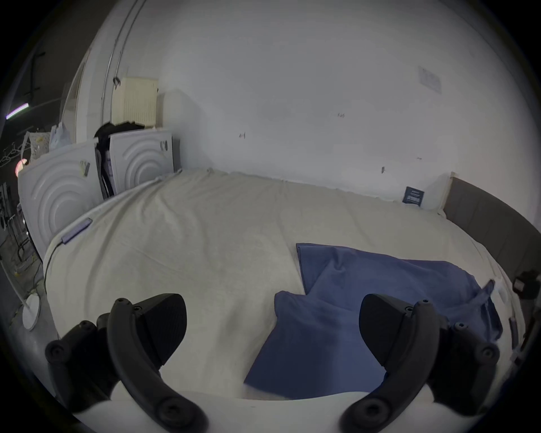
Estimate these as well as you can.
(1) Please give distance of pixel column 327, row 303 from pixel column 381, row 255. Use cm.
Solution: roughly 21.2 cm
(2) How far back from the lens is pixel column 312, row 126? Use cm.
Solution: The depth is 88.9 cm.
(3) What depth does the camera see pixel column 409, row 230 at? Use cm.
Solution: About 47.9 cm from the camera.
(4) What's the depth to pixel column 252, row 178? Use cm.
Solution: About 90.9 cm.
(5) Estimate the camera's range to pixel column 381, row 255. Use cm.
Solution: About 33.4 cm from the camera.
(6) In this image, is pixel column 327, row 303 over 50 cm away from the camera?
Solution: No
